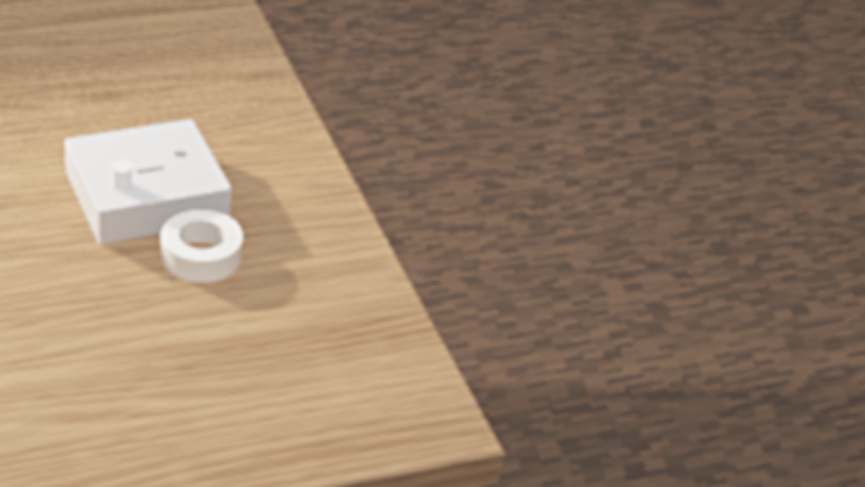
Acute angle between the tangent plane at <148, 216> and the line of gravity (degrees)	1 deg
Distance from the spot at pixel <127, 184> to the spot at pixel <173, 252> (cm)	6.4 centimeters
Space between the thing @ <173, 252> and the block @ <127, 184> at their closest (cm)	0.6 centimeters
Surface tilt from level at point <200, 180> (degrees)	1 deg
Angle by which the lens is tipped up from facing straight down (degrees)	52 deg
